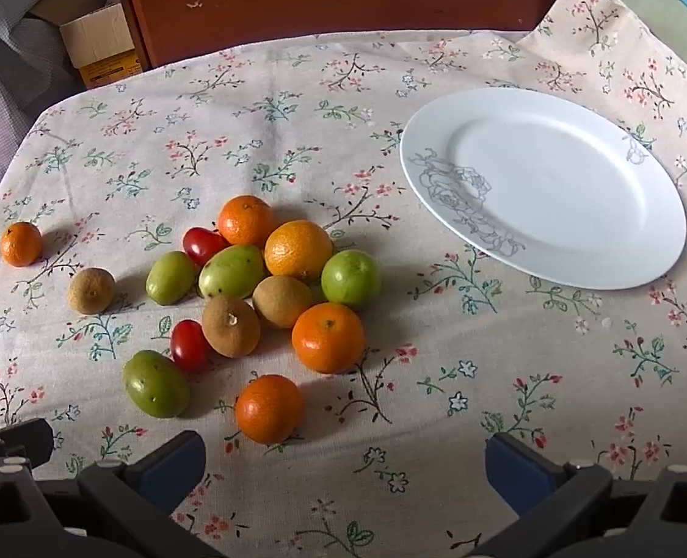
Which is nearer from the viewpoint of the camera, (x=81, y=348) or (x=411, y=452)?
(x=411, y=452)

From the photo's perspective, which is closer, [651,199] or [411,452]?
[411,452]

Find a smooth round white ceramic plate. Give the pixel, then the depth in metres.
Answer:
(544, 187), 0.278 metres

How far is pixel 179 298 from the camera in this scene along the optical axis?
24.0 centimetres

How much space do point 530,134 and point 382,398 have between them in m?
0.235

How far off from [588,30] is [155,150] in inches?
15.88

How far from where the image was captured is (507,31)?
15.81 inches

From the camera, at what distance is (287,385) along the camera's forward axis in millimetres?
185

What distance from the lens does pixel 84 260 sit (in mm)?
267

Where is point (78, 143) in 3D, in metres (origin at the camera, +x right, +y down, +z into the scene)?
(-0.241, -0.131, 0.354)

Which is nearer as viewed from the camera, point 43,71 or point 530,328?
point 530,328

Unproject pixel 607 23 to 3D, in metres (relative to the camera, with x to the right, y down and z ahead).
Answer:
(0.243, -0.248, 0.325)

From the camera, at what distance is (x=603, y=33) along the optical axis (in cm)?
33.7

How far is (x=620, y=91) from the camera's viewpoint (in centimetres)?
33.1

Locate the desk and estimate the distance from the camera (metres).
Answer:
(565, 384), 0.200 metres

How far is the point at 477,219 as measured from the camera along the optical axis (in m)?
0.251

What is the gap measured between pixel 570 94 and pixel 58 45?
609 millimetres

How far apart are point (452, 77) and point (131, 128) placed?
11.00 inches

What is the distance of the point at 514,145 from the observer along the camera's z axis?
0.304 meters
